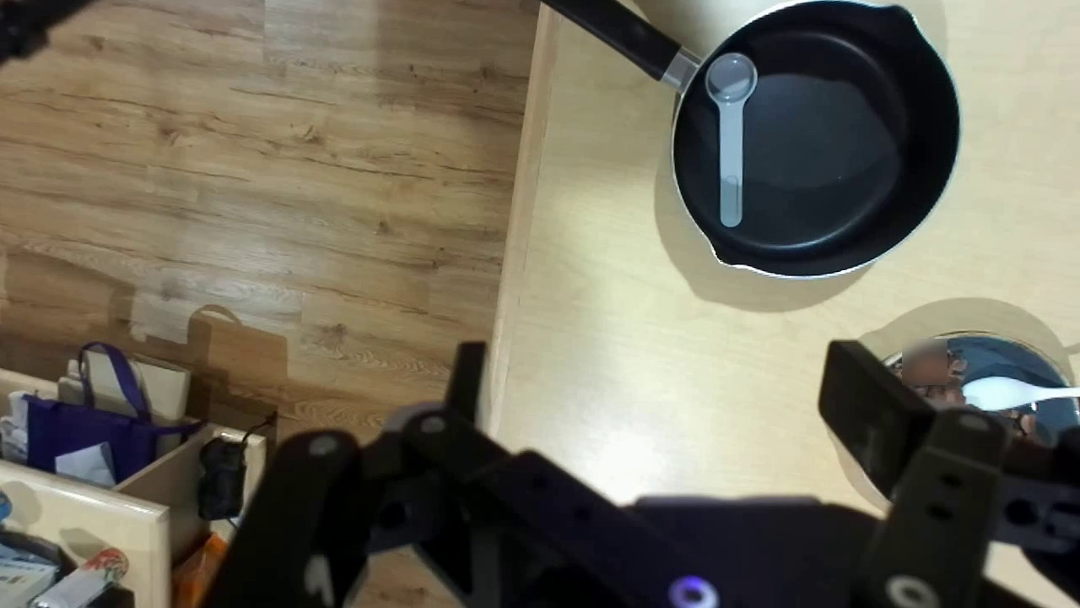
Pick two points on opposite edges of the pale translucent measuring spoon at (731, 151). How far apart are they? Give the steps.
True span ≈ 14.7 cm
Opposite edges: (731, 53), (731, 226)
Apparent span = 226 - 53 = 173 px
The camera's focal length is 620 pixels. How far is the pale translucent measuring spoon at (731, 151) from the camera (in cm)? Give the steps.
Depth = focal length * true span / apparent span = 620 * 14.7 / 173 = 52.7 cm
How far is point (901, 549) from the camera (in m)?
0.076
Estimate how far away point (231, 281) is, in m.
1.594
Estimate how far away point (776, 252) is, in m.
0.554
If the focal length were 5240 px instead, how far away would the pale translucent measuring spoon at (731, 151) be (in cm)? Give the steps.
Depth = focal length * true span / apparent span = 5240 * 14.7 / 173 = 445.2 cm
